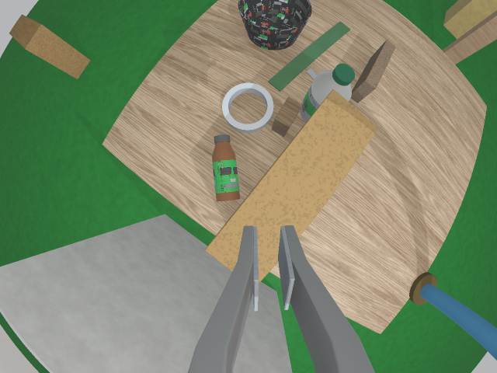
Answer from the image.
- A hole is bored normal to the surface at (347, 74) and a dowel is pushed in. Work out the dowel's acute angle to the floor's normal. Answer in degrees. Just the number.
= 0
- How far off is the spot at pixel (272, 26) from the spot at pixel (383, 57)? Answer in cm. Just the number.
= 26.0
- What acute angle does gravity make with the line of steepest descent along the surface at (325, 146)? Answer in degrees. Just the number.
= 90
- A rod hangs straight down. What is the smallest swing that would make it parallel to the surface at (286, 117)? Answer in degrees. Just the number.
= 90
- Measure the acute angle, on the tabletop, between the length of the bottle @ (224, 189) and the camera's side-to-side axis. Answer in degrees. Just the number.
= 84
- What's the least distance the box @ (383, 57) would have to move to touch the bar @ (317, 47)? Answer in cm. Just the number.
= 8.6
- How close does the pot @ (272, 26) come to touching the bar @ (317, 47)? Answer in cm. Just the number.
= 2.8
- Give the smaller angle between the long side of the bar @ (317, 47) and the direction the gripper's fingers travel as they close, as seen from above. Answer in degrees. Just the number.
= 46
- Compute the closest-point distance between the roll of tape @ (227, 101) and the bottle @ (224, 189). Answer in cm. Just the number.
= 1.9
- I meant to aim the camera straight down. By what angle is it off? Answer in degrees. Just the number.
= 2
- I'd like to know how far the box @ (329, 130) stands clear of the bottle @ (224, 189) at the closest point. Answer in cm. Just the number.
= 0.7
